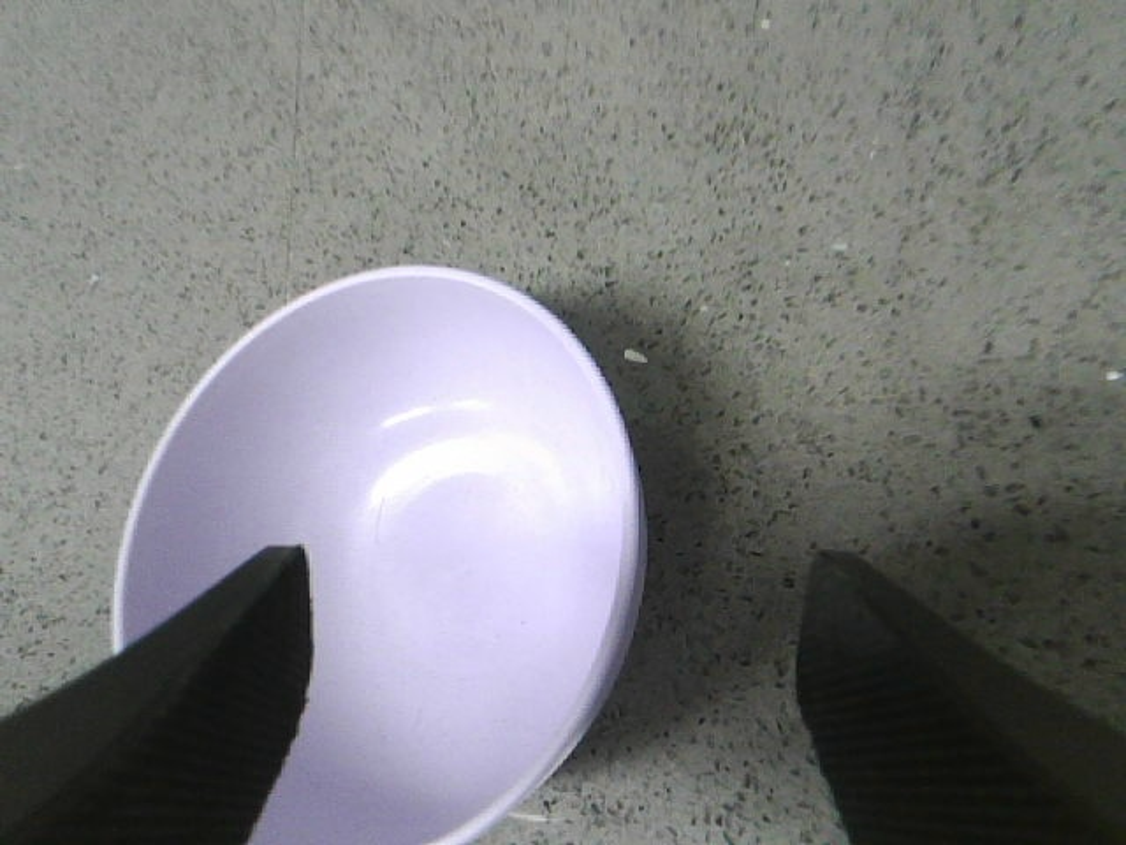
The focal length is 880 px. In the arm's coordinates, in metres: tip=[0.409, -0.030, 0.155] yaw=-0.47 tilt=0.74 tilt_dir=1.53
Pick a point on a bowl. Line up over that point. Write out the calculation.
Bowl: at (412, 423)
Spot straight below the gripper: (630, 625)
Error right in the picture ≈ -0.070 m
Error up in the picture ≈ 0.053 m
Picture right, in the arm's axes = (cos(yaw), sin(yaw)) = (cos(-0.47), sin(-0.47)) = (0.892, -0.453)
Picture up, in the arm's axes = (-sin(yaw), cos(yaw)) = (0.453, 0.892)
Move = error right · picture right + error up · picture up = -0.070 · (0.892, -0.453) + 0.053 · (0.453, 0.892) = (-0.038, 0.079) m
Target = tip + move = (0.409, -0.030) + (-0.038, 0.079) = (0.371, 0.049) m
Distance to move = √((-0.038)² + 0.079²) = 0.088 m
Lined up already (within 0.02 m)? 0.088 ≥ 0.02, so no
